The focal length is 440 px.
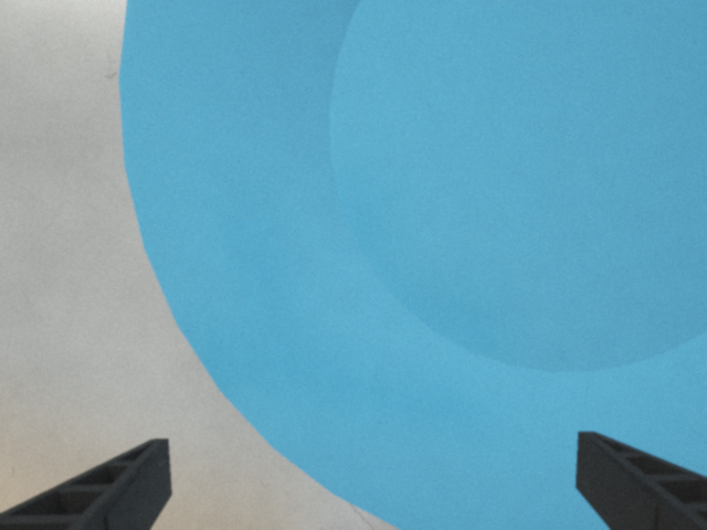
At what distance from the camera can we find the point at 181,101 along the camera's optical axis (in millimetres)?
115

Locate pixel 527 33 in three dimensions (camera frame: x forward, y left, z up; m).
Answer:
(0.123, -0.048, 0.064)

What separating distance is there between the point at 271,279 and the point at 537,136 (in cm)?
8.5

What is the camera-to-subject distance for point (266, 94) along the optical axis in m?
0.12

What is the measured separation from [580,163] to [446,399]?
0.08m

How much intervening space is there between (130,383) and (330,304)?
0.07 meters

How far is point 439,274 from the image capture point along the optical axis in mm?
130

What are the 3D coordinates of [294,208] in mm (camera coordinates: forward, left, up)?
(124, 16, 16)

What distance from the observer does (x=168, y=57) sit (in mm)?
113

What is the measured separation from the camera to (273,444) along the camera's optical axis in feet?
0.40

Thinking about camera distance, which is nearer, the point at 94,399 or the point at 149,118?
the point at 149,118

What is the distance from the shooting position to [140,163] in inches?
4.51

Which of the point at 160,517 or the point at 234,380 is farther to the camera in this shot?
the point at 160,517

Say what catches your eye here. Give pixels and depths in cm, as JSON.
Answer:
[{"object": "plate", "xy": [433, 236], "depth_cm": 12.9}]

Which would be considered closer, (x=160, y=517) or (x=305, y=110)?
(x=305, y=110)

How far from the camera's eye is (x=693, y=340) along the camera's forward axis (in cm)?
13.3

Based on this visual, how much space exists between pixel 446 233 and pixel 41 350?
0.421ft

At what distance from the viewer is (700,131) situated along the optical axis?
4.96 inches
